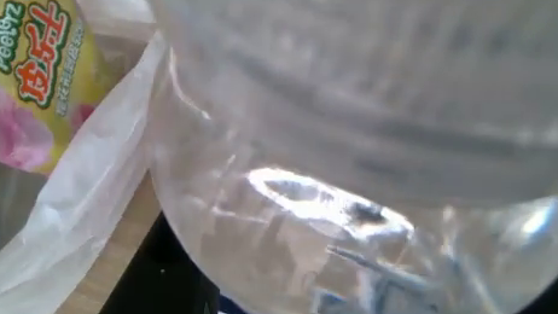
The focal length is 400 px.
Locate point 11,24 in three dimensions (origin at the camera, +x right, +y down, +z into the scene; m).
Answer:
(-0.183, -0.091, 0.274)

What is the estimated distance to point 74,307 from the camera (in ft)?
1.086

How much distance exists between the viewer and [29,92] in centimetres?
28.2

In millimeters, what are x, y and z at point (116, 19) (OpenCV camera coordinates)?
(-148, -126, 365)

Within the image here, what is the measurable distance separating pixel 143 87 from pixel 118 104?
0.080ft

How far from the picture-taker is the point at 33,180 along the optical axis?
1.205 feet

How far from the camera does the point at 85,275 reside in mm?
342

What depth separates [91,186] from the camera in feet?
1.001

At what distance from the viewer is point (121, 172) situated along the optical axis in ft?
1.098

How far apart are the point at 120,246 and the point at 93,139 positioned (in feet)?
0.350

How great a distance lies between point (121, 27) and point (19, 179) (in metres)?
0.169

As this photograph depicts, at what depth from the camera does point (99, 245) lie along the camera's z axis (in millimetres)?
351

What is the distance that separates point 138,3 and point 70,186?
0.578ft

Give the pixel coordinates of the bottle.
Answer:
(387, 127)

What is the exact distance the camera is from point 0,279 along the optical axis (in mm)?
275
